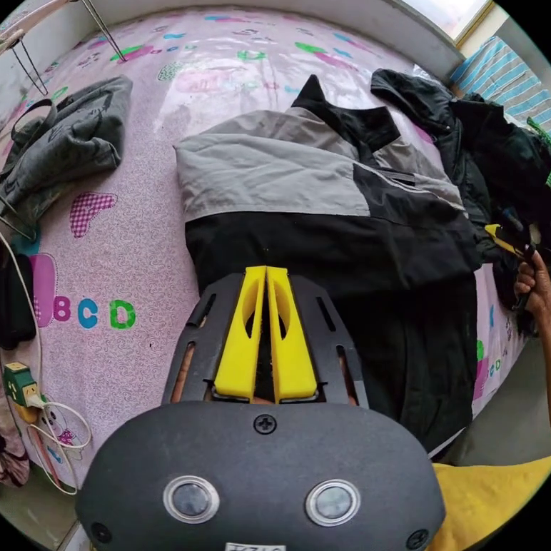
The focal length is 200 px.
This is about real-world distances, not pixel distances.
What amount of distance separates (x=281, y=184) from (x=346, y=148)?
0.170m

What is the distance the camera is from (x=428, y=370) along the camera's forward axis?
261mm

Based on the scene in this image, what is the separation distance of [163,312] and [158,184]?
0.617ft

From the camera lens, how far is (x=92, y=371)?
184 millimetres

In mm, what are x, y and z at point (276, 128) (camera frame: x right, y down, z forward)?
(5, -222, 258)

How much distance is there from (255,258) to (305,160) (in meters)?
0.153

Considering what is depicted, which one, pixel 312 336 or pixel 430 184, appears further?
pixel 430 184

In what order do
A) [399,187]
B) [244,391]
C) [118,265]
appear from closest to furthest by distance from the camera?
[244,391]
[118,265]
[399,187]

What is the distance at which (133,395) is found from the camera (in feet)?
0.641

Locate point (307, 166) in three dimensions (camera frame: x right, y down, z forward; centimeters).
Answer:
(4.4, -14.5, 24.5)

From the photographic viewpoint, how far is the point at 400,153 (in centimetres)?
32.7

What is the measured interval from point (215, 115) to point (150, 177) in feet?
0.566

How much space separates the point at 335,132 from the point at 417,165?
21.7cm

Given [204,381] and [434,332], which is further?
[434,332]

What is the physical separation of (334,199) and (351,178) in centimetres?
5.7

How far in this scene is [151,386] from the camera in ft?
0.672

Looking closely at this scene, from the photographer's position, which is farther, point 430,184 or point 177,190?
point 430,184

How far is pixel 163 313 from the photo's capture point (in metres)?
0.226

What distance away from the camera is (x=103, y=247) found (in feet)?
0.709

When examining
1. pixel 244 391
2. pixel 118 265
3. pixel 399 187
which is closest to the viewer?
pixel 244 391

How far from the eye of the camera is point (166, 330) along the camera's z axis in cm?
22.3

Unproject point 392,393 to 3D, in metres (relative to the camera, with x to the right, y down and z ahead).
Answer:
(0.191, 0.188, 0.261)

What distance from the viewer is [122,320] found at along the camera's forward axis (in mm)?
210
